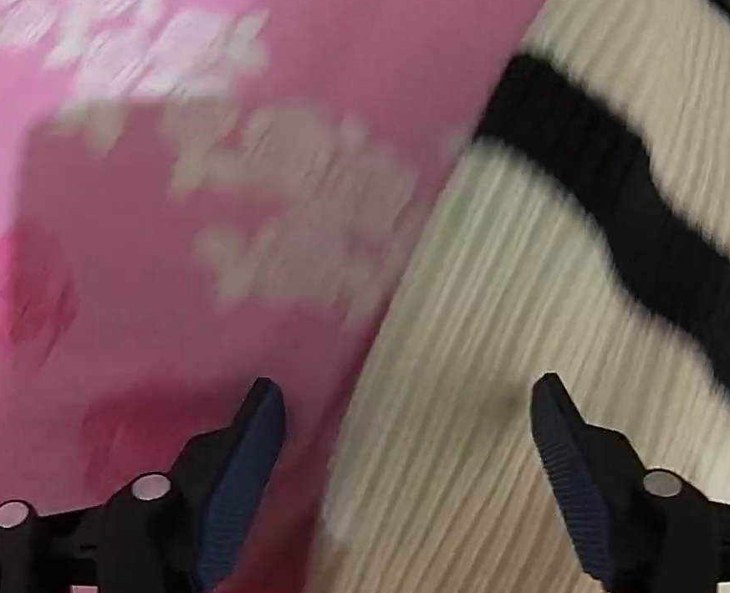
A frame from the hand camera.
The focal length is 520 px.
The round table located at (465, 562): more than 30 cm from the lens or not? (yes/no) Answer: Round table not visible.
Tell me if the point at (66, 327) is farther away than the folded knit sweater located at (541, 343). (yes/no) Answer: No.
Tell me the distance between the camera and the point at (229, 119). (Unit: cm) Number only. Answer: 13.1
